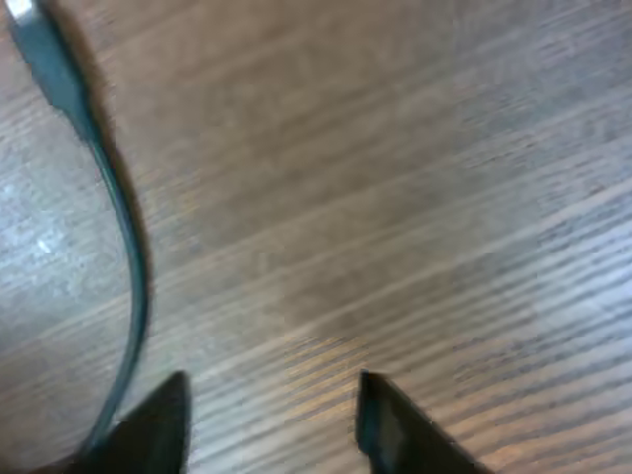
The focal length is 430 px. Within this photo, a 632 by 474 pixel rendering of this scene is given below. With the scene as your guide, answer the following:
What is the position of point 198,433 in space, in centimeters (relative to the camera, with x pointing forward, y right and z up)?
(14.3, -4.1, -6.8)

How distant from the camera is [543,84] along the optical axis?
12.3 cm

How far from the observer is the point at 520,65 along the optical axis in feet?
0.399

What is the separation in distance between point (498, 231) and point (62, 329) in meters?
0.140

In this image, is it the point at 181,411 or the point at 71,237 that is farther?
the point at 71,237

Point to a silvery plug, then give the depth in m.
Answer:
(32, 30), 0.109 m

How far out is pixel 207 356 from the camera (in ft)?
0.448

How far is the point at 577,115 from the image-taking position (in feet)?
0.413

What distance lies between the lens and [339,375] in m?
0.141

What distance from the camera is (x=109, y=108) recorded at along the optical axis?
0.383ft

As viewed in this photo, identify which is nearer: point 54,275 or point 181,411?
point 181,411

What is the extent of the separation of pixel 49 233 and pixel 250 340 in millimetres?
71

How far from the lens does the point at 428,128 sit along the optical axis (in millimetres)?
124

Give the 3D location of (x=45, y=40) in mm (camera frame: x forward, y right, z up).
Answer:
(109, -74, 54)

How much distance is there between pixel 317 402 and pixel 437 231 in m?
0.068

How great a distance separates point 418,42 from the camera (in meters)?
0.118

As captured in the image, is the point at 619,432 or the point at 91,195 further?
the point at 619,432

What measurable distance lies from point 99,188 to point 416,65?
0.098 metres
